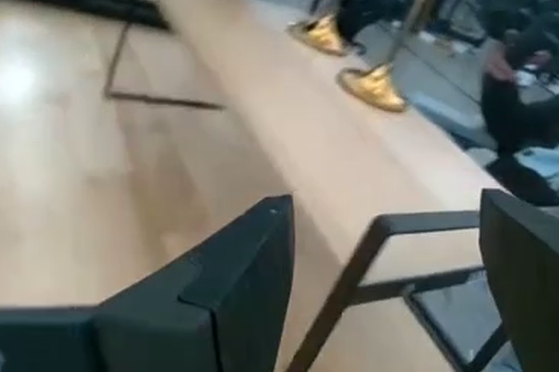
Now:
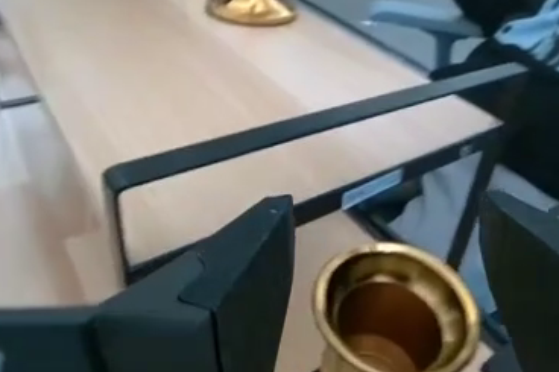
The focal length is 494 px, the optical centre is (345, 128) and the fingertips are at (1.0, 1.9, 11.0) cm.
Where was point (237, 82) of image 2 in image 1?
[377, 154]
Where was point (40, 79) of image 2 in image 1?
[241, 107]
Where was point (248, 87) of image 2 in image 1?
[386, 161]
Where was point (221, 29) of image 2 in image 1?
[351, 101]
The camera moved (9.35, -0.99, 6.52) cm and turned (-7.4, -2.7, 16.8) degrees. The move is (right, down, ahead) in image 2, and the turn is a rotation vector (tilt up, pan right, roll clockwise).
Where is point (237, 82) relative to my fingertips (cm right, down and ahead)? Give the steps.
Match in image 1: (377, 154)
Lens distortion: small
With the camera's turn undone = (377, 154) rotated by (7.4, 2.7, -16.8) degrees = (397, 77)
Disparity in x = 397 - 237 = 160 px
Pixels from centre = 397 - 345 = 52 px
Depth = (focal length * move right - pixels from centre * move ahead) / disparity = (494 * 9.35 - 52 * 6.52) / 160 = (4618.9 - 339.04) / 160 = 4279.86 / 160 = 26.7 cm
Right of the camera = (x - centre x) * depth / focal length = (237 - 345) * 26.7 / 494 = -5.8 cm
Down from the camera = (y - centre y) * depth / focal length = (82 - 128) * 26.7 / 494 = -2.5 cm
Offset = (right, down, depth) - fingertips = (-5.8, -2.5, 26.7) - (1.0, 1.9, 11.0) = (-6.8, -4.4, 15.7) cm
Would closing now pinch that exact spot? no
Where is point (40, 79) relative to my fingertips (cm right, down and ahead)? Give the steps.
Match in image 1: (241, 107)
Lens distortion: small
With the camera's turn undone = (241, 107) rotated by (7.4, 2.7, -16.8) degrees = (253, 72)
Disparity in x = 253 - 40 = 213 px
Pixels from centre = 253 - 345 = -92 px
Depth = (focal length * move right - pixels from centre * move ahead) / disparity = (494 * 9.35 - (-92) * 6.52) / 213 = (4618.9 - (-599.84)) / 213 = 5218.74 / 213 = 24.5 cm
Right of the camera ~ -15.3 cm
Down from the camera ~ -2.5 cm
Offset = (right, down, depth) - fingertips = (-15.3, -2.5, 24.5) - (1.0, 1.9, 11.0) = (-16.3, -4.4, 13.5) cm
Would closing now pinch that exact spot? no
